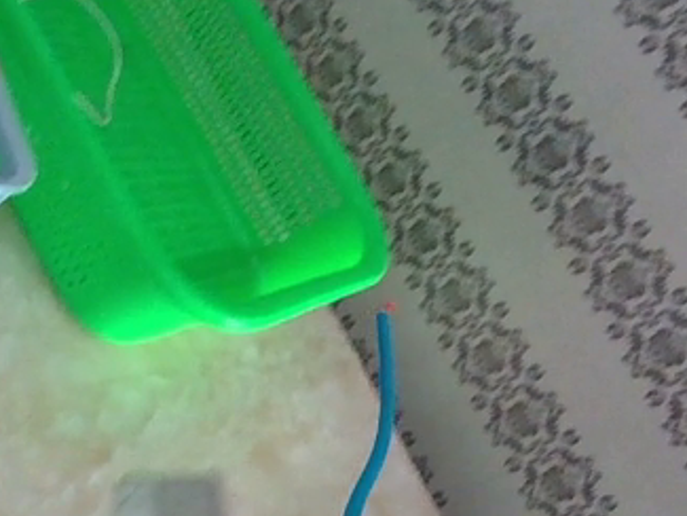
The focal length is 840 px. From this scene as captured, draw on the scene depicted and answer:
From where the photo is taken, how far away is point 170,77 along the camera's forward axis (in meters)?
0.648

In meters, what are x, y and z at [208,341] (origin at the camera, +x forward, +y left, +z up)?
(0.544, 0.089, -0.055)

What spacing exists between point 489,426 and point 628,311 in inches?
6.07

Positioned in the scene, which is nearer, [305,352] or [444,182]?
[305,352]

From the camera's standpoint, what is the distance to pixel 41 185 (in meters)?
0.434

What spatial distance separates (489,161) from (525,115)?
0.048 m

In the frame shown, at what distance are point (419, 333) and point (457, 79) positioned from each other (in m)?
0.223

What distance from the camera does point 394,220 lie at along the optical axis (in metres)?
0.751

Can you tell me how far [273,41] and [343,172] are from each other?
0.374 ft

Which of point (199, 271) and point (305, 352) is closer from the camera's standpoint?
point (199, 271)

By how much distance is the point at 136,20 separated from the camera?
0.657 meters

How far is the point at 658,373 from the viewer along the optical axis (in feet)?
2.121

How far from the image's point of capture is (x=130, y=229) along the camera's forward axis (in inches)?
15.22

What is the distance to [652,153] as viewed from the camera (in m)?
0.642

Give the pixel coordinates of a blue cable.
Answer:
(381,440)

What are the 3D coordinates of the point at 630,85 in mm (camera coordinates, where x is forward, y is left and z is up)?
(648, -223, 134)

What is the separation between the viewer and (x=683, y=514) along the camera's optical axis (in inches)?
25.22

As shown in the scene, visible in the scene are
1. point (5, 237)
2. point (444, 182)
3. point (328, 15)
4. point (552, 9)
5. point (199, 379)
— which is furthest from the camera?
point (328, 15)
